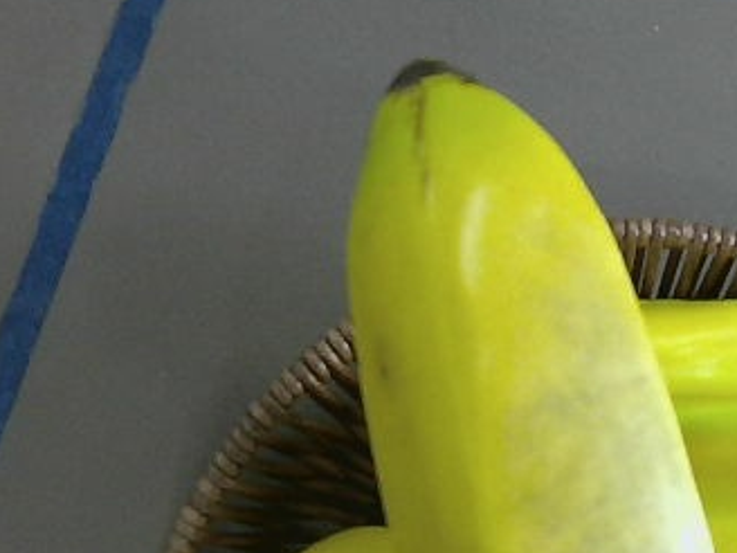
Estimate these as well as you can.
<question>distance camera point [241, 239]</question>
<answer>Roughly 27.6cm</answer>
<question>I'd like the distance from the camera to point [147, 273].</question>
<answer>Roughly 27.5cm</answer>
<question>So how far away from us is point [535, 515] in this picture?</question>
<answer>Roughly 11.8cm</answer>
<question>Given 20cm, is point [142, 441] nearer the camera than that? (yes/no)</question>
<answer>No</answer>
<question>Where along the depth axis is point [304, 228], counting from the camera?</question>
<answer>Roughly 27.6cm</answer>
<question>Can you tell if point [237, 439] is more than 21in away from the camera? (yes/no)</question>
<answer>No</answer>
